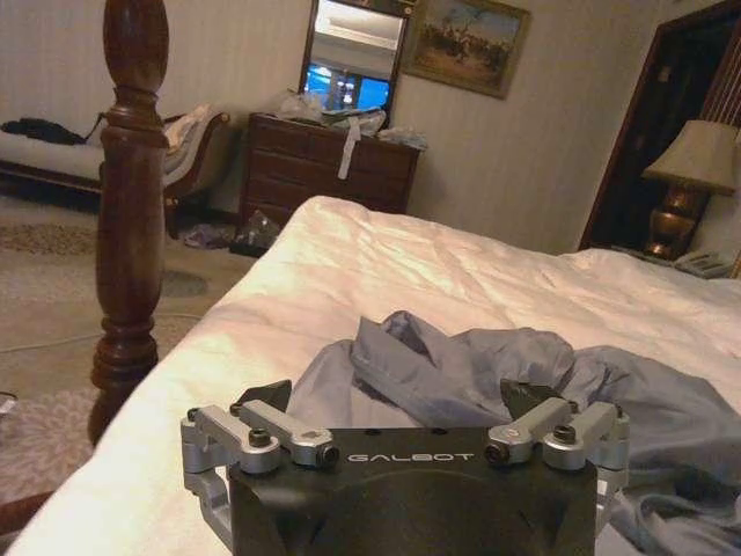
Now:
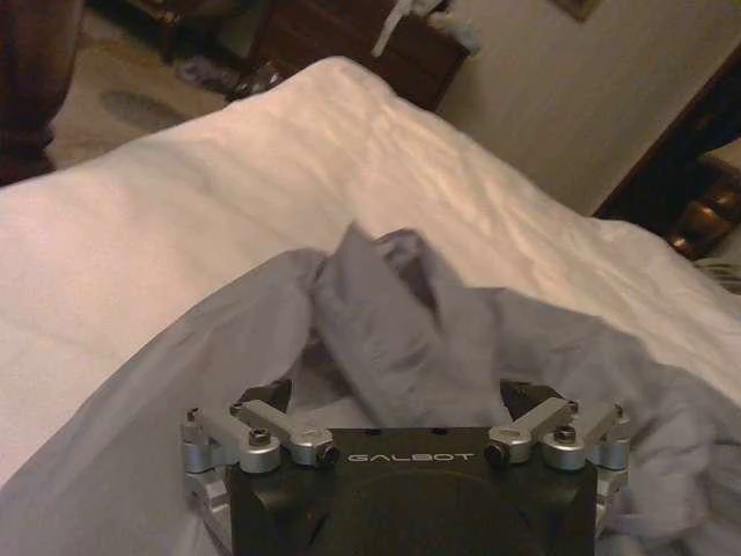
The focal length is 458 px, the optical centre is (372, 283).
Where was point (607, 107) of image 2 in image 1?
[552, 156]
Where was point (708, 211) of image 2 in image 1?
[668, 215]
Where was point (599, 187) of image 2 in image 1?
[574, 222]
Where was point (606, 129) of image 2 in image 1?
[559, 173]
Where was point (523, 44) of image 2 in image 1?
[463, 130]
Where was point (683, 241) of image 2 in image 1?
[659, 247]
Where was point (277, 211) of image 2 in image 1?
[314, 324]
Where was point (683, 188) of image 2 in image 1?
[646, 200]
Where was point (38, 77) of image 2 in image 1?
[146, 288]
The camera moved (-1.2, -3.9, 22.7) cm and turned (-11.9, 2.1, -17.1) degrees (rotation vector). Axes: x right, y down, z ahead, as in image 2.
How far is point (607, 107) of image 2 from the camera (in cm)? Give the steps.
Same point in image 1: (552, 156)
Lens distortion: small
Without the rotation = (552, 156) rotated by (11.9, -2.1, 17.1) degrees = (590, 112)
Shift in x = 590 - 607 = -17 px
Pixels from centre = 590 - 372 = 218 px
Depth = (focal length * move right - pixels from centre * move ahead) / shift = (458 * (-1.2) - 218 * 22.7) / (-17) = (-549.6 - 4948.6) / (-17) = -5498.2 / (-17) = 323.4 cm
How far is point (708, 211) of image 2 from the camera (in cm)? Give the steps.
Same point in image 1: (668, 215)
Lens distortion: small
Without the rotation = (668, 215) rotated by (11.9, -2.1, 17.1) degrees = (675, 209)
Shift in x = 675 - 708 = -33 px
Pixels from centre = 675 - 372 = 303 px
Depth = (focal length * move right - pixels from centre * move ahead) / shift = (458 * (-1.2) - 303 * 22.7) / (-33) = (-549.6 - 6878.1) / (-33) = -7427.7 / (-33) = 225.1 cm
